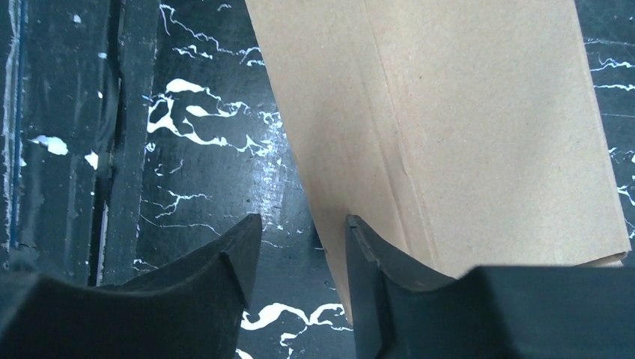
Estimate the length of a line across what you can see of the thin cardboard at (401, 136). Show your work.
Actual size ~ 15.9 cm
Edges: (296, 160), (593, 93)
Size in pixels = sqrt((593 - 296)**2 + (160 - 93)**2) = 304 px
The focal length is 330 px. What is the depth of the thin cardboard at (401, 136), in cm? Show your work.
Distance from the camera = focal length * actual size / size in pixels = 330 * 15.9 / 304 = 17.3 cm
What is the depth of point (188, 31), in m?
0.213
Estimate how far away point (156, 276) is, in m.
0.077
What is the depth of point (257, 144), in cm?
21.7
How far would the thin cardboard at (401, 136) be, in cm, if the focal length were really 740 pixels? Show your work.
Distance from the camera = focal length * actual size / size in pixels = 740 * 15.9 / 304 = 38.7 cm
